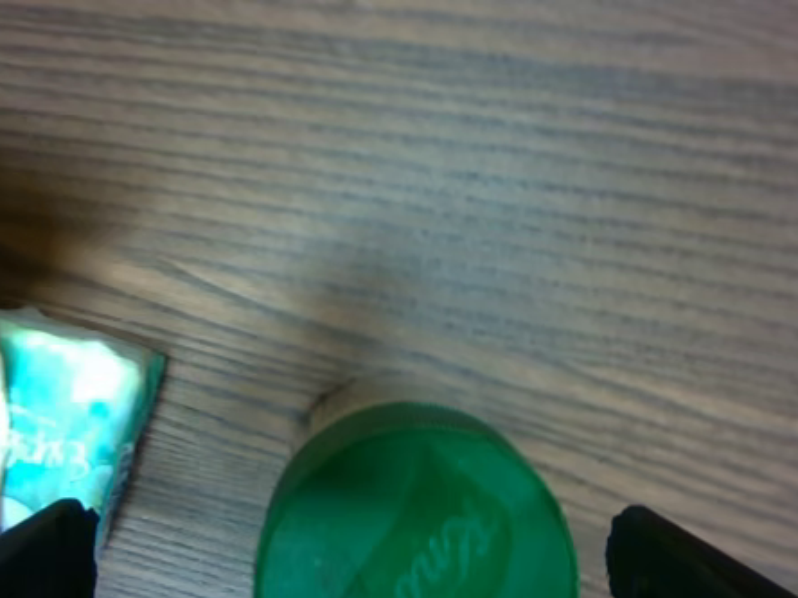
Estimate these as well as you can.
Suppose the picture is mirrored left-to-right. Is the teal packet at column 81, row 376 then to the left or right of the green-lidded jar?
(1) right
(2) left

(1) right

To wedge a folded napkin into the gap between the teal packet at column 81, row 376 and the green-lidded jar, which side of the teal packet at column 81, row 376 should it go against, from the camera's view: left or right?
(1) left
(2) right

(2) right

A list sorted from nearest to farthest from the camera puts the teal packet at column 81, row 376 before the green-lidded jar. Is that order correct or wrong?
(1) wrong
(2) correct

(1) wrong

